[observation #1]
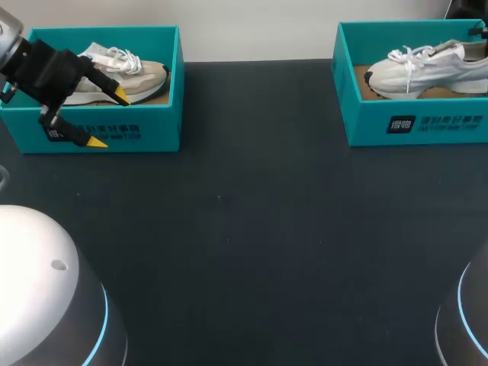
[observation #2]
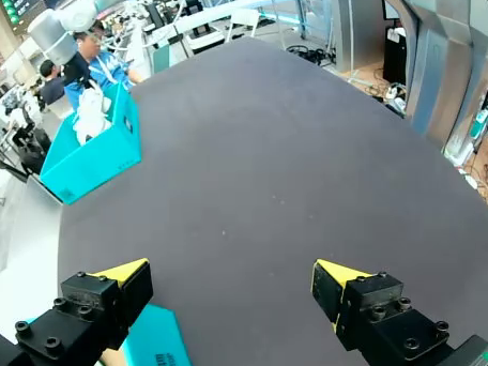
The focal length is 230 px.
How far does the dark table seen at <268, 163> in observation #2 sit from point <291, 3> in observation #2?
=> about 420.1 centimeters
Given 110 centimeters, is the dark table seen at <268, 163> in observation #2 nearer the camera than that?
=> yes
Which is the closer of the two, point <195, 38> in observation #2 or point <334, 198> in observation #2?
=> point <334, 198> in observation #2
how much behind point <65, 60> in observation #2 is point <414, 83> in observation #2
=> about 16.3 centimeters
